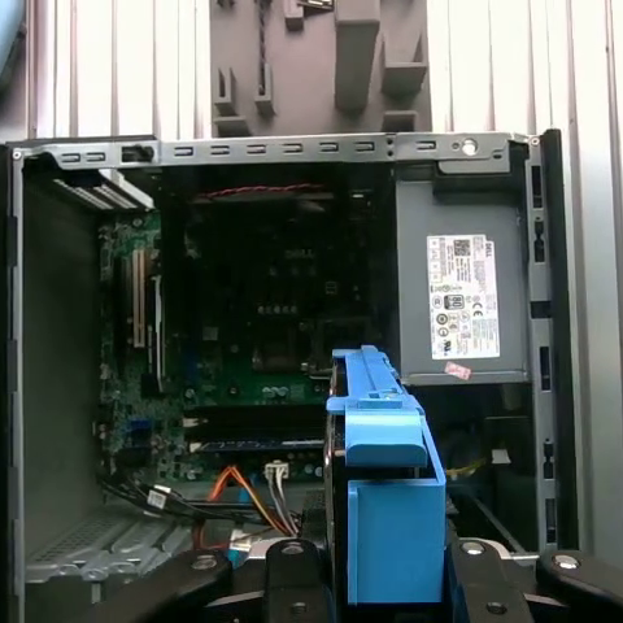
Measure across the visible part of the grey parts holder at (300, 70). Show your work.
Physical size: about 20.0 cm
Opposite edges: (212, 69), (427, 63)
Size in the image = sqrt((427 - 212)^2 + (69 - 63)^2) = 215 px
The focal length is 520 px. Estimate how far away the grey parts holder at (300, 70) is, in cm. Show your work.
Depth = focal length * physical size / size in the image = 520 * 20.0 / 215 = 48.4 cm
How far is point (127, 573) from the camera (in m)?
0.314
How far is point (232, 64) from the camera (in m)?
0.483
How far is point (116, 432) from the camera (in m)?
0.454
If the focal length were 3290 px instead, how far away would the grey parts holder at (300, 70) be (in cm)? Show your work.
Depth = focal length * physical size / size in the image = 3290 * 20.0 / 215 = 306.0 cm
